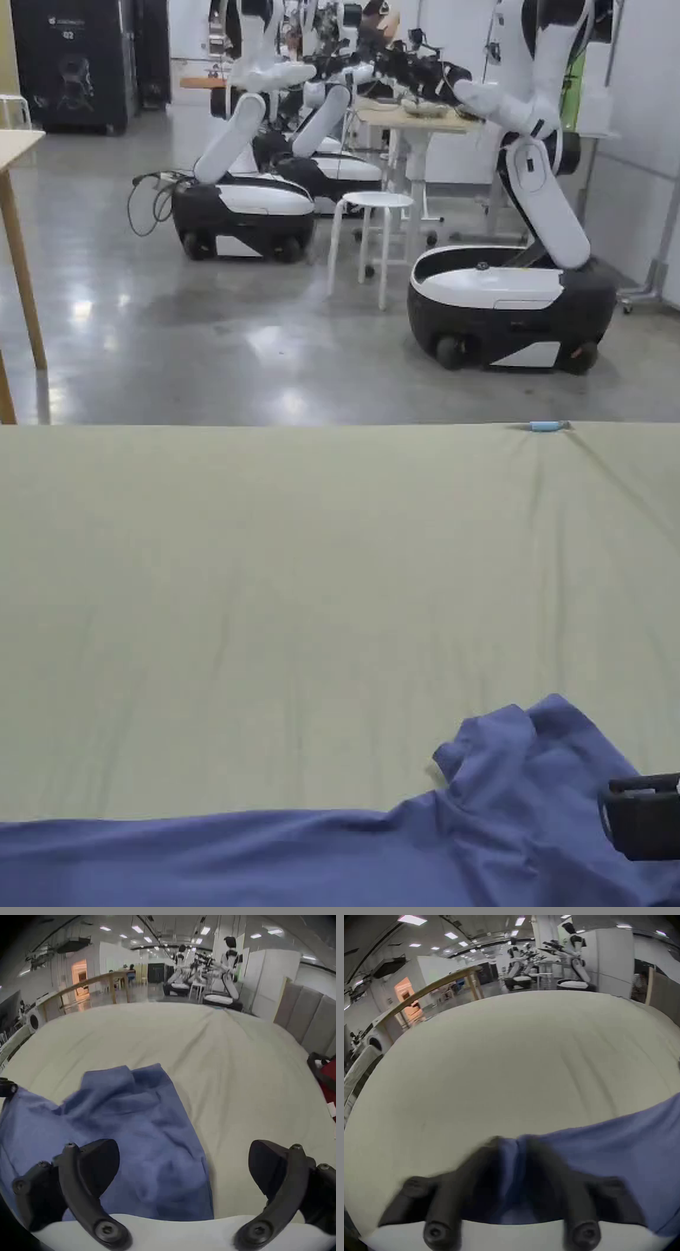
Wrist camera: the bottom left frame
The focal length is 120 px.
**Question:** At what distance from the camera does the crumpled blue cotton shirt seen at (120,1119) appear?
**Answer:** 17.7 centimeters

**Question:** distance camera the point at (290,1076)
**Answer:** 23.3 centimeters

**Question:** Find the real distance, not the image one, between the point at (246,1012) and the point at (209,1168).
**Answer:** 325.8 centimeters

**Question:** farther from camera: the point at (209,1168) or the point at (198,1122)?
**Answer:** The point at (198,1122)

